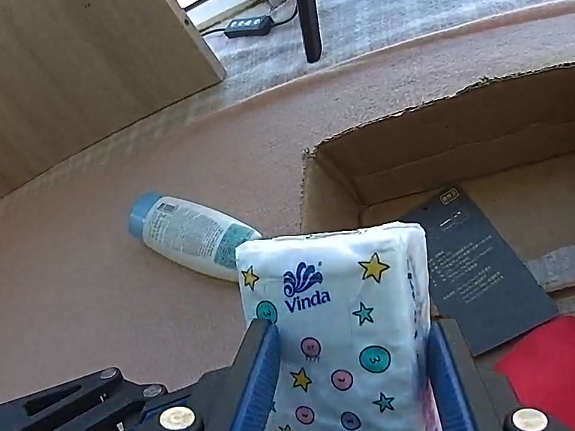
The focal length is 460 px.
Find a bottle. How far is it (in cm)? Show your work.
Location: (193, 234)
Edges: (177, 262), (204, 206)
Size in the image = √((204 − 177)² + (262 − 206)²) = 62 px
Actual size ≈ 4.6 cm
Depth = focal length × actual size / size in the image = 460 × 4.6 / 62 = 34.1 cm
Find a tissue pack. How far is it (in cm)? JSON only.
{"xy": [347, 299], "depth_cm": 11.3}
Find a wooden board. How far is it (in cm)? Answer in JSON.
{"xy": [18, 15], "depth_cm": 39.0}
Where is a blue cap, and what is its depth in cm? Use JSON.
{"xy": [147, 201], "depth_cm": 36.4}
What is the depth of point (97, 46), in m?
0.427
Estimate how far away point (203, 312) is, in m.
0.315
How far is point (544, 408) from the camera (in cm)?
15.2
